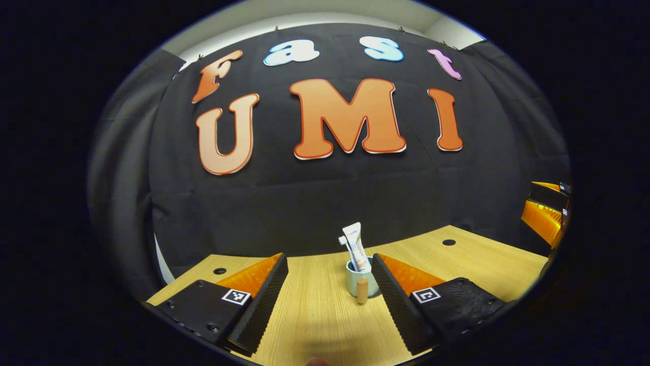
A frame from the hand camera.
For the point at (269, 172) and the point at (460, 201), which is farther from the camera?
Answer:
the point at (460, 201)
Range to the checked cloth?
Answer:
no checked cloth visible
